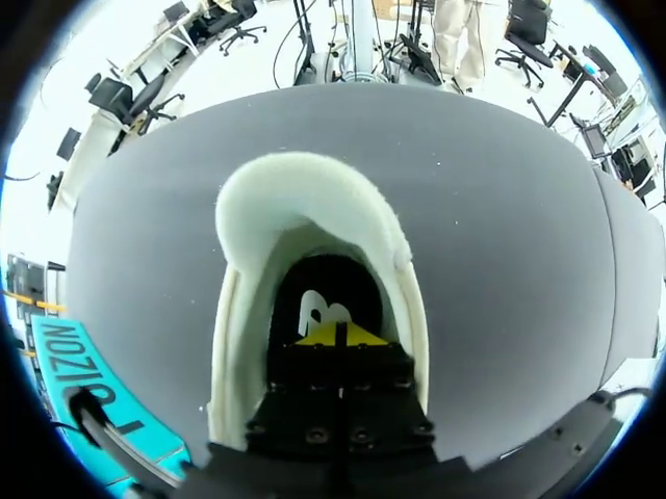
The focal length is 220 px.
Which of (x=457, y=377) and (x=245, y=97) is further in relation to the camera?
(x=245, y=97)

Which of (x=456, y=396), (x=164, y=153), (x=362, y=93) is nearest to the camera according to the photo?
(x=456, y=396)

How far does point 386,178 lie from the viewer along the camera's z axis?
0.530ft

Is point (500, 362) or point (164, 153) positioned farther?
point (164, 153)

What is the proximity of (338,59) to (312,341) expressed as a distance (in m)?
1.26

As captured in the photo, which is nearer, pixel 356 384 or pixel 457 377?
pixel 356 384

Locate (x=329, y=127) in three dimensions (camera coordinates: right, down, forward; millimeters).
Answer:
(-8, -107, 179)

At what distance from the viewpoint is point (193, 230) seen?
172 millimetres

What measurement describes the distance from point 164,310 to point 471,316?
266 mm

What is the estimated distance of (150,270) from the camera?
170 mm

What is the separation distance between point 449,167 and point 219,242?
0.20 meters

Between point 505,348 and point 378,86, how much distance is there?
27.6 cm

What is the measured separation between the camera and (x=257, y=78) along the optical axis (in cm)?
124.5

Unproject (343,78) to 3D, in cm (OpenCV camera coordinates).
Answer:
(2.6, -70.4, 73.2)

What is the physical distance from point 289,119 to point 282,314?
0.596 feet

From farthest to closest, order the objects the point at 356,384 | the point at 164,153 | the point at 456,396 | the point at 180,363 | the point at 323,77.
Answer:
the point at 323,77 > the point at 164,153 > the point at 180,363 > the point at 456,396 > the point at 356,384

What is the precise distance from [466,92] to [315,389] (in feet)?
5.75

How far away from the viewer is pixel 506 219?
5.62 inches

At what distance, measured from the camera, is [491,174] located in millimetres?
153

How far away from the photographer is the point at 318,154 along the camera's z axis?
17.3 cm

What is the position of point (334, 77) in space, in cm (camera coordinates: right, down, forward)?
(-1.5, -77.6, 79.9)

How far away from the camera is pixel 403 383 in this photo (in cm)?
6.5

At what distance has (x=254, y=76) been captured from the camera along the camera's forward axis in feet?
4.14
